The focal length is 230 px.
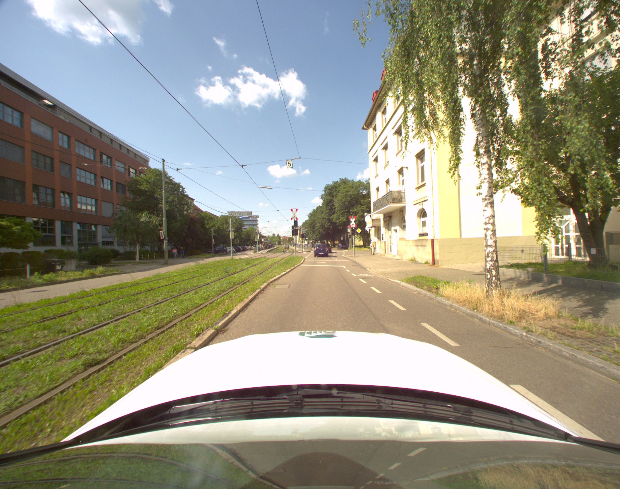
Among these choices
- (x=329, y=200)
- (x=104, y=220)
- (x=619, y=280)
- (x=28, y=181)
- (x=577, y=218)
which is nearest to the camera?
(x=619, y=280)

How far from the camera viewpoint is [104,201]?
41.1m

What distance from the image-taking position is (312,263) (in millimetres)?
17727

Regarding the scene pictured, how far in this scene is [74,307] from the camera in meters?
6.10

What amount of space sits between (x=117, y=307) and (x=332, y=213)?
51.3m

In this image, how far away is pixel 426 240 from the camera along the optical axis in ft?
48.0

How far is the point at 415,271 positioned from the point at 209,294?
29.9 ft

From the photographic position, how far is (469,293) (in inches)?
215

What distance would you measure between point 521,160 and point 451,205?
10.3 meters

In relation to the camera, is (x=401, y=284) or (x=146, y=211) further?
(x=146, y=211)

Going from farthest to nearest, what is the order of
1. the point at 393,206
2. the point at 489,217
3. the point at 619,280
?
the point at 393,206 → the point at 619,280 → the point at 489,217

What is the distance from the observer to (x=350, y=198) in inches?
1740

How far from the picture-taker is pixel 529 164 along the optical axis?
3.94 meters

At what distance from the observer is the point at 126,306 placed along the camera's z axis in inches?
239

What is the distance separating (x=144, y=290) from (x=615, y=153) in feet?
48.6

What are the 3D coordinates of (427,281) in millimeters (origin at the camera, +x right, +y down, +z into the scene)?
(4020, 1354, 8215)

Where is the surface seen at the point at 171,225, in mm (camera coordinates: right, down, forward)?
(-20070, -2388, 32689)

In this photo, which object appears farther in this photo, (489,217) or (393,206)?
(393,206)

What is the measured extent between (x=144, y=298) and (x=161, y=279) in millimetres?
4545

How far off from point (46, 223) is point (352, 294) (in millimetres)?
44221

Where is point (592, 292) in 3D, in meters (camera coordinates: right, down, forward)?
(6.99, 1.22, 5.83)

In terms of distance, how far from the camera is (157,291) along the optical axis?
783cm

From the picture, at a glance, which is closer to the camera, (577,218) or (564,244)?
(577,218)
